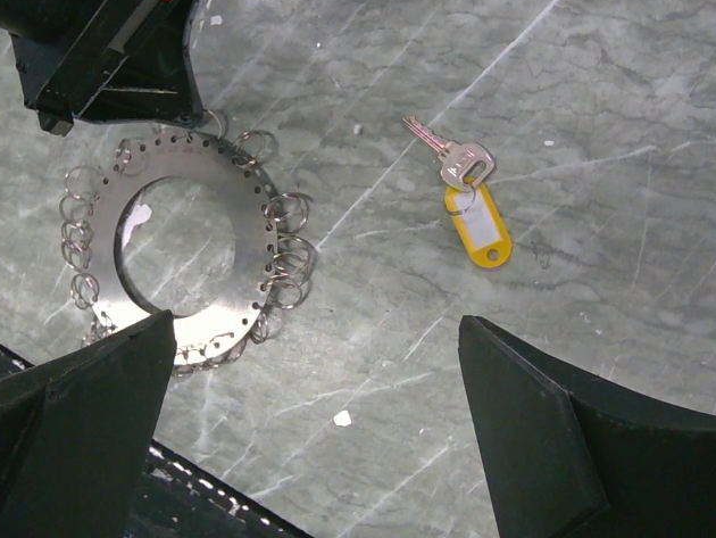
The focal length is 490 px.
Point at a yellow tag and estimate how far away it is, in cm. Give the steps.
Position in the image: (473, 208)
Endpoints: (464, 193), (498, 265)
Size in pixels = sqrt((498 - 464)**2 + (265 - 193)**2) = 80 px
Physical size ~ 4.1 cm
Distance from the camera = focal length * physical size / size in pixels = 490 * 4.1 / 80 = 25.1 cm
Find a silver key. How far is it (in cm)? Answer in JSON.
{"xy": [459, 156], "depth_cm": 25.4}
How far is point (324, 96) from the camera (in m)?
0.275
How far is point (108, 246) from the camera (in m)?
0.316
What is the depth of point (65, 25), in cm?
17.8
